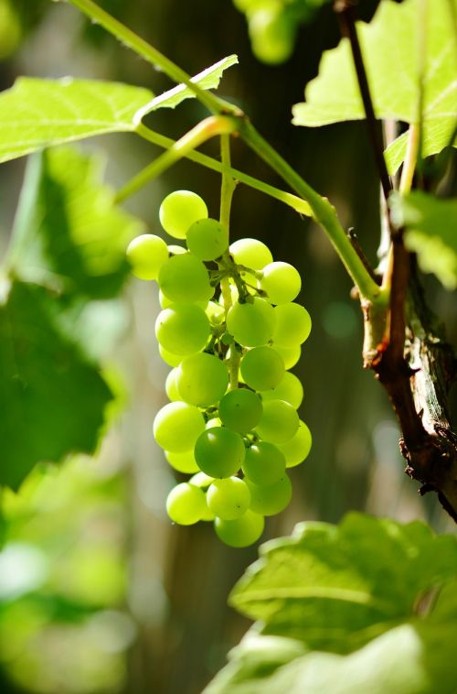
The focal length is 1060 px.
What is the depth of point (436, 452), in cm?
30.3
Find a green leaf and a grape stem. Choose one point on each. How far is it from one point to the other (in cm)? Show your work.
Green leaf: at (71, 227), depth ≈ 32.8 cm
Grape stem: at (178, 151), depth ≈ 30.4 cm
Offset in the image plane ≈ 3.9 cm
Depth offset = 32.8 - 30.4 = 2.4 cm
Total distance = √(offset in the image plane² + depth offset²) = √(3.9² + 2.4²) = 4.6 cm
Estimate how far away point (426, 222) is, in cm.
26.4
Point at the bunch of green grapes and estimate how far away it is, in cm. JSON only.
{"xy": [226, 369], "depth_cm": 33.0}
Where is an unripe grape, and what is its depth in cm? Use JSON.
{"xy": [183, 329], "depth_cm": 32.1}
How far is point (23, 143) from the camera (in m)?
0.344
